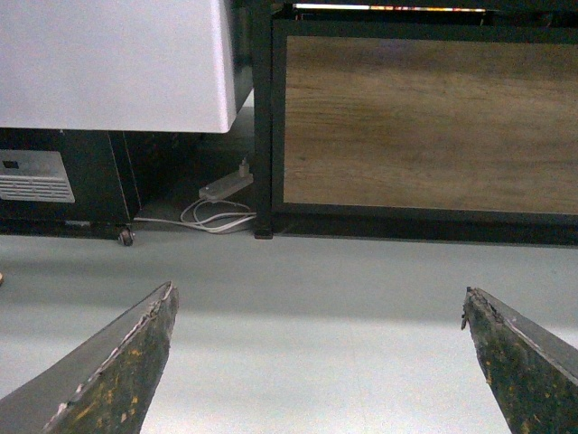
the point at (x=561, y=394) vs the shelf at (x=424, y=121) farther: the shelf at (x=424, y=121)
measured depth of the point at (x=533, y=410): 7.5 centimetres
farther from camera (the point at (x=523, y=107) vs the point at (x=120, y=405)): the point at (x=523, y=107)
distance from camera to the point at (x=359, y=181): 91.1 centimetres
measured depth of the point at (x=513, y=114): 80.3 centimetres
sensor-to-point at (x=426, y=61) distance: 75.0 centimetres
